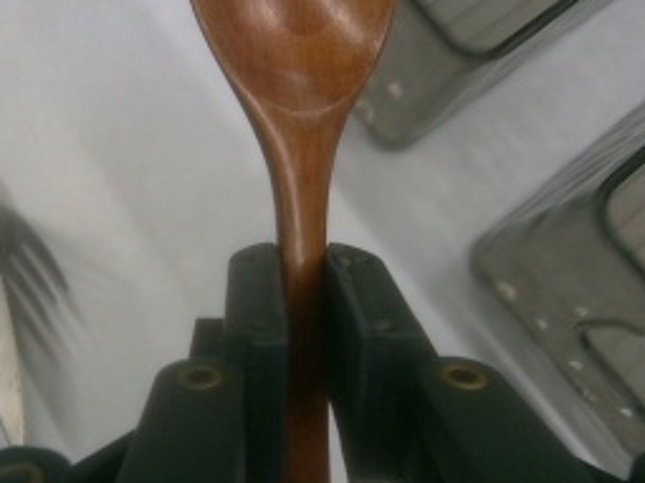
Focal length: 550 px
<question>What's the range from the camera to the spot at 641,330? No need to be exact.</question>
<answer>That's 0.15 m.</answer>
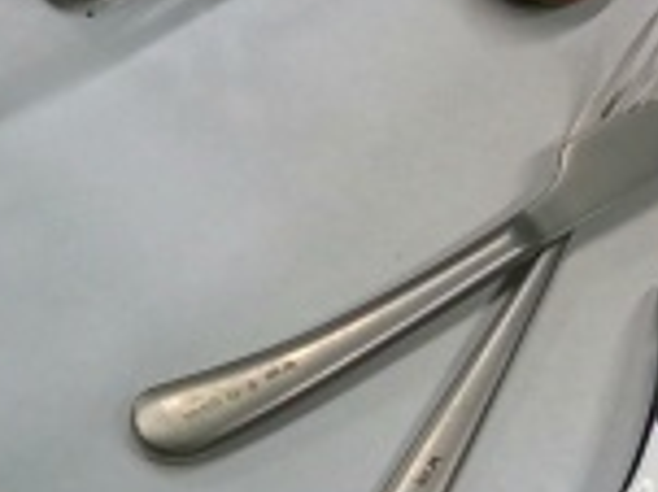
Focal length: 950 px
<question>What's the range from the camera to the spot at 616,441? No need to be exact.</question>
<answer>That's 0.23 m.</answer>
